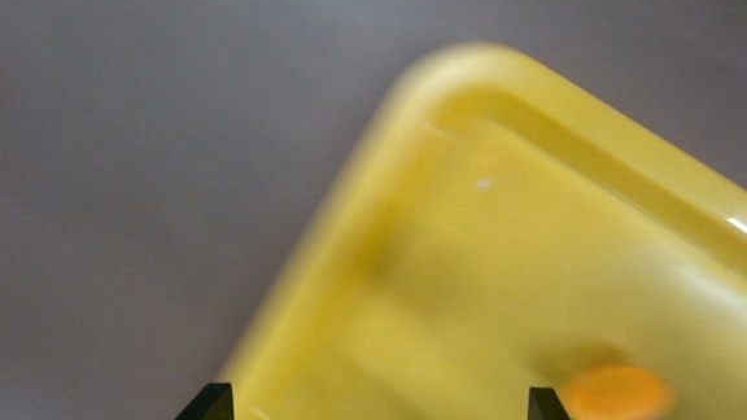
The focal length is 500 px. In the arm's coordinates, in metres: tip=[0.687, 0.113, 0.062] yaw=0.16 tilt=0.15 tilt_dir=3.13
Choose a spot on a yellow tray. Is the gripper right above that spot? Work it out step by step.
Yellow tray: at (428, 109)
Where the gripper would land: (412, 336)
Offset right in the image ≈ 0.012 m
Offset up in the image ≈ 0.096 m
Image right, in the arm's axes = (cos(yaw), sin(yaw)) = (cos(0.16), sin(0.16)) = (0.987, 0.159)
Image up, in the arm's axes = (-sin(yaw), cos(yaw)) = (-0.159, 0.987)
Move = offset right * image right + offset up * image up = 0.012 * (0.987, 0.159) + 0.096 * (-0.159, 0.987) = (-0.003, 0.097) m
Target = tip + move = (0.687, 0.113) + (-0.003, 0.097) = (0.684, 0.210) m
Distance to move = sqrt((-0.003)^2 + 0.097^2) = 0.097 m
Lined up (within 0.02 m)? 0.097 >= 0.02, so no
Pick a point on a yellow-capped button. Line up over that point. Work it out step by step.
Yellow-capped button: at (620, 399)
Where the gripper would land: (412, 336)
Offset right in the image ≈ 0.083 m
Offset up in the image ≈ -0.013 m
Image right, in the arm's axes = (cos(yaw), sin(yaw)) = (cos(0.16), sin(0.16)) = (0.987, 0.159)
Image up, in the arm's axes = (-sin(yaw), cos(yaw)) = (-0.159, 0.987)
Move = offset right * image right + offset up * image up = 0.083 * (0.987, 0.159) + (-0.013) * (-0.159, 0.987) = (0.084, 0.000) m
Target = tip + move = (0.687, 0.113) + (0.084, 0.000) = (0.771, 0.113) m
Distance to move = sqrt(0.084^2 + 0.000^2) = 0.084 m
Lined up to begin with (within 0.02 m)? 0.084 >= 0.02, so no
